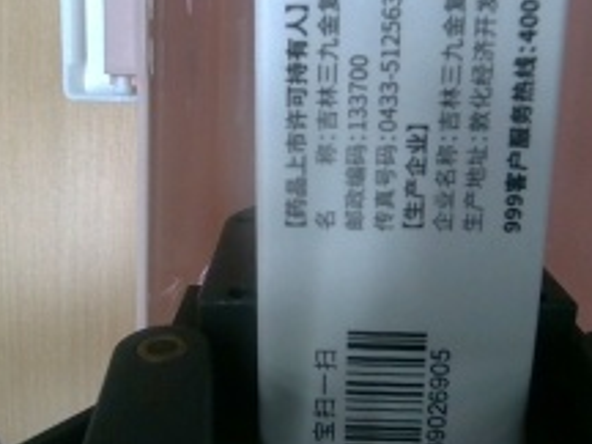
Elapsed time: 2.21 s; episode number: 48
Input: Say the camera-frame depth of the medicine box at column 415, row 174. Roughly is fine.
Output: 7 cm
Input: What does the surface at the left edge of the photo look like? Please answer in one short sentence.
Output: It is a light tan surface with a wood-like grain.
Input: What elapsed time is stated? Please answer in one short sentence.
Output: The stated elapsed time is 2.21 s.
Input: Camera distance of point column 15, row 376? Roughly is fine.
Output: 30 cm
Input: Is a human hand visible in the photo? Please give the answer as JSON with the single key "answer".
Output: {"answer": "no"}
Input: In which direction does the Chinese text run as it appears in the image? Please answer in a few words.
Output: Sideways, from bottom to top
